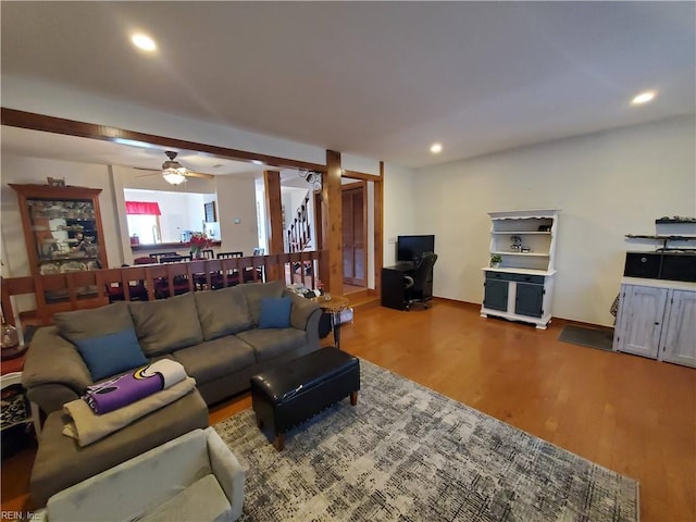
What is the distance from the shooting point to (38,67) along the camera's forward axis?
198 cm

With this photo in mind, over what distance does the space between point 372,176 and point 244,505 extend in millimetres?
4555

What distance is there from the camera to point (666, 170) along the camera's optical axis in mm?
3268

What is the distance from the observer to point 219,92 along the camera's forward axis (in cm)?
240

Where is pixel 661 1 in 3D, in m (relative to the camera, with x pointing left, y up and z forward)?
(-1.67, 1.38, 1.48)

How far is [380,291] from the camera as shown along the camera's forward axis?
538 cm

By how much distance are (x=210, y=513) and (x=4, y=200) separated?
19.6ft

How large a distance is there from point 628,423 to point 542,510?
1.27 metres

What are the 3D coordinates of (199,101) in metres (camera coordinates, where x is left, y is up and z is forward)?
(1.37, 1.47, 2.56)

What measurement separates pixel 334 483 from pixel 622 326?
3611 millimetres

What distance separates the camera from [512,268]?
4.47m

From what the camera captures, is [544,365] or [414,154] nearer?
[544,365]

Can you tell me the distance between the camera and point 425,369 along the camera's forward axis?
9.68 ft

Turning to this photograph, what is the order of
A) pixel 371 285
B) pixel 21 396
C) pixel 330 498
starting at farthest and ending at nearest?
1. pixel 371 285
2. pixel 21 396
3. pixel 330 498

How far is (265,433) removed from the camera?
2.07 meters

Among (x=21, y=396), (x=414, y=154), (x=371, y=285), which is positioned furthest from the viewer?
(x=371, y=285)

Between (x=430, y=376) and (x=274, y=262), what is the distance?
2444mm

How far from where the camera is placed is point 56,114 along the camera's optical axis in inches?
90.1

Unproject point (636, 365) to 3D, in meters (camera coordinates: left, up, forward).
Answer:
(-3.06, -1.11, 2.94)

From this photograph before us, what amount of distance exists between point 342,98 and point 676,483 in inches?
140

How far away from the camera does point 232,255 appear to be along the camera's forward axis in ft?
18.8

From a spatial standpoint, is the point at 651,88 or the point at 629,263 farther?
the point at 629,263

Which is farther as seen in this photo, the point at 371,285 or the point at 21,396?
the point at 371,285
